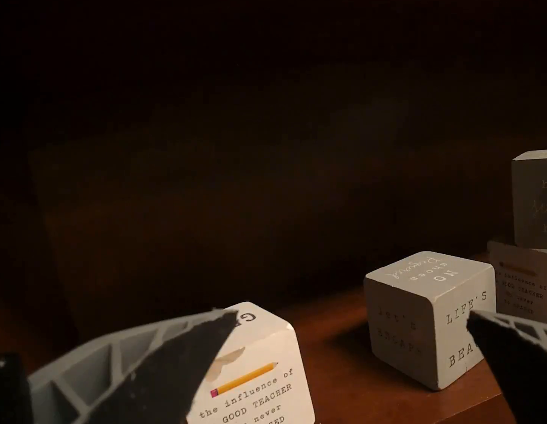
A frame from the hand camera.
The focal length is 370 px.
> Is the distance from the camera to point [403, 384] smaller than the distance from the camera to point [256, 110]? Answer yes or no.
Yes.
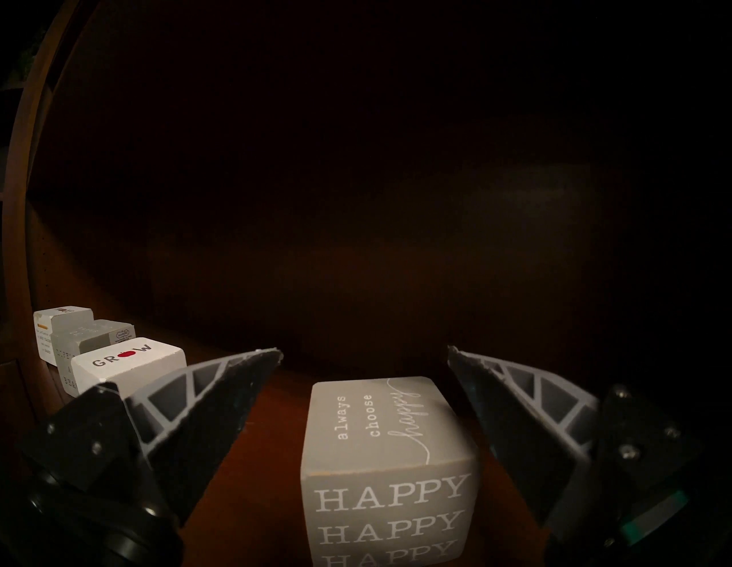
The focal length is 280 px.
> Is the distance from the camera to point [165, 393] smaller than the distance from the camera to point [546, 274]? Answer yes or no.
Yes.
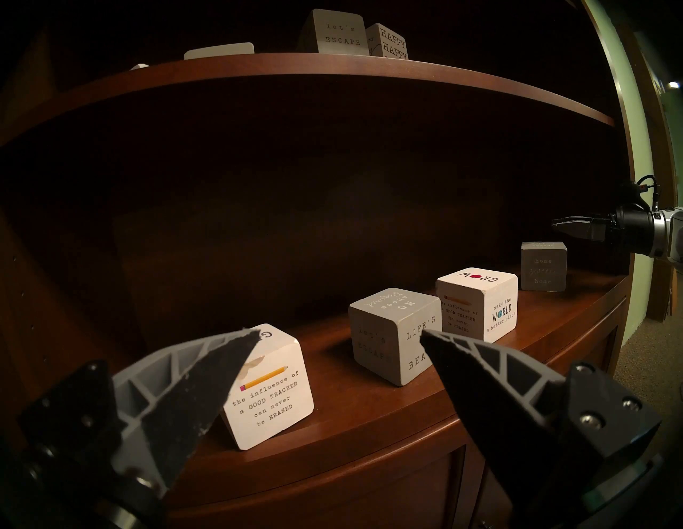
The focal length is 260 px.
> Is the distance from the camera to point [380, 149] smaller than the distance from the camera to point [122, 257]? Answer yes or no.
No.
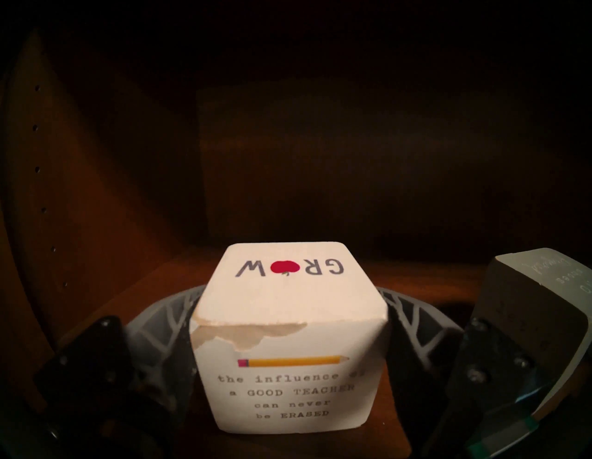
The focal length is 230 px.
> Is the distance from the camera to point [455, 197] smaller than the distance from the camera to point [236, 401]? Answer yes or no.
No.
